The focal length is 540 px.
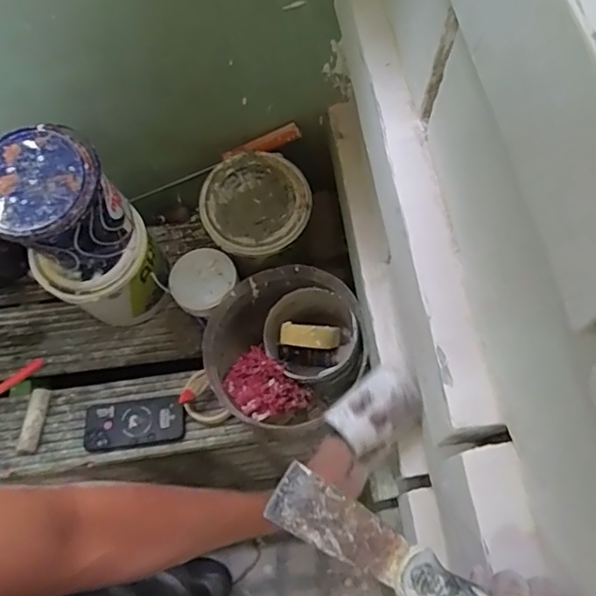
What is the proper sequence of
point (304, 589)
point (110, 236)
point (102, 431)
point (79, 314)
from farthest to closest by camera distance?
point (304, 589) > point (79, 314) > point (102, 431) > point (110, 236)

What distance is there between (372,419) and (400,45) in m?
0.40

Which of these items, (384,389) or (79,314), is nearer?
(384,389)

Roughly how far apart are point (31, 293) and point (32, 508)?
2.388ft

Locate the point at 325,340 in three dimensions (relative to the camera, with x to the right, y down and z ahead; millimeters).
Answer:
(41, 62, 806)

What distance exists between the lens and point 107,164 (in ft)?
2.99

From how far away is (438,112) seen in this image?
468mm

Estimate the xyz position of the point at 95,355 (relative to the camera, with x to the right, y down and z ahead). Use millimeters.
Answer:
(-361, 103, 998)

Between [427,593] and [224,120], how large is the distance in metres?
0.75

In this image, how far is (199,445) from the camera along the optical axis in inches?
36.32

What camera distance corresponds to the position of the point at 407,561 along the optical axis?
0.32 m

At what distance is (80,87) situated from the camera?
772mm

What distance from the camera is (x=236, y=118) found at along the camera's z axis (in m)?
0.87

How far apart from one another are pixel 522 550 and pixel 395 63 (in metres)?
0.46

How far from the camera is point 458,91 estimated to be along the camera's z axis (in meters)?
0.42

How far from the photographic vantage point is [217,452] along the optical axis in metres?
0.92

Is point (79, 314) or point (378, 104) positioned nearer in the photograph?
point (378, 104)

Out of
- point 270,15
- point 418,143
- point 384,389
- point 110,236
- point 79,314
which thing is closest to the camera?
point 418,143

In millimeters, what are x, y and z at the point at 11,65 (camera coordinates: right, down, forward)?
(-373, -305, 724)

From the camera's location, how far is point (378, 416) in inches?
23.40

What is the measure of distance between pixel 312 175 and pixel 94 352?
51.5cm
